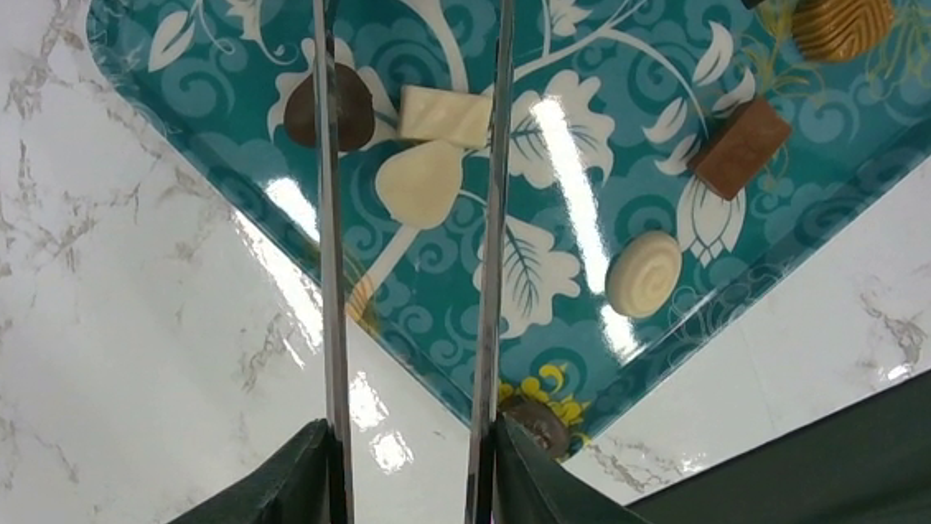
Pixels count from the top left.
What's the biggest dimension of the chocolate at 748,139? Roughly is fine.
It comes to about 4 centimeters.
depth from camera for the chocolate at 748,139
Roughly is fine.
Around 25 centimeters.
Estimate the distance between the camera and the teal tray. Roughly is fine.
About 25 centimeters from the camera.
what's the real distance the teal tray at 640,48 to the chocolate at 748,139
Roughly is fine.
approx 6 centimeters
